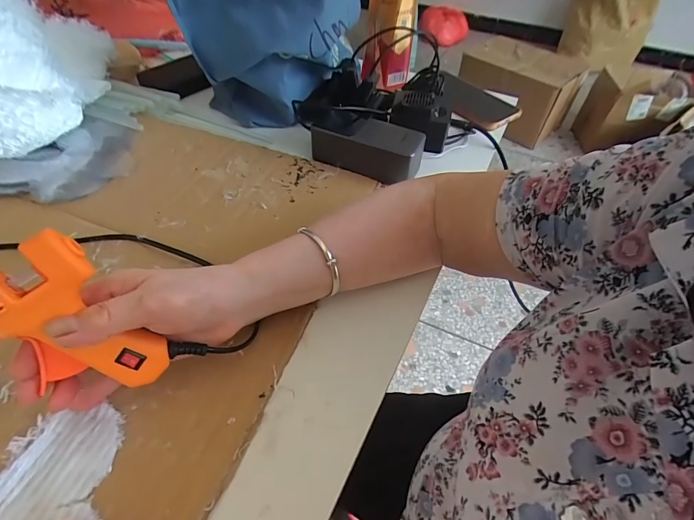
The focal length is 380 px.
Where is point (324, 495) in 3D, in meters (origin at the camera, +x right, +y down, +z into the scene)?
(-0.015, 0.155, 0.248)

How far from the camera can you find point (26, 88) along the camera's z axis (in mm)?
420

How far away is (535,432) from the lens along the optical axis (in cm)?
22.3

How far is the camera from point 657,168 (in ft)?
0.70

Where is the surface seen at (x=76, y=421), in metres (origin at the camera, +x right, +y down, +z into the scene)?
(-0.187, 0.111, 0.261)

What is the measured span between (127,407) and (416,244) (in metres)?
0.25

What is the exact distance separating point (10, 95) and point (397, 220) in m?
0.45

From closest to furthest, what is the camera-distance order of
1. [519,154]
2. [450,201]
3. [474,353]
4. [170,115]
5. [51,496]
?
[51,496] → [450,201] → [170,115] → [474,353] → [519,154]

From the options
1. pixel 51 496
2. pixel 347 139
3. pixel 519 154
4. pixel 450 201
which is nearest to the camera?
pixel 51 496

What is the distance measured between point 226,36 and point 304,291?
31.9cm

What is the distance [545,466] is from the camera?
0.21 m

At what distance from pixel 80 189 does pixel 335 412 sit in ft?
1.27

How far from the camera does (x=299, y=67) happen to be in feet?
1.56

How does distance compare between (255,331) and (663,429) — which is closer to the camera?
(663,429)

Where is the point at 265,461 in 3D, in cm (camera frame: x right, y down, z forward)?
(-5.6, 13.7, 25.6)

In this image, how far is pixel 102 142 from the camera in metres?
0.52

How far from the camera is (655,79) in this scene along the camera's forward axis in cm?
188.5

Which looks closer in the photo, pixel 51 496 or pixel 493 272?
pixel 51 496

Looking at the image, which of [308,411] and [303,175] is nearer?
[308,411]

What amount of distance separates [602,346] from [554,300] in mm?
65

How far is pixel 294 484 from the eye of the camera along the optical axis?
25.0 centimetres

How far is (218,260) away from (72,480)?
0.19 meters

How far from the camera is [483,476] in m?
0.23
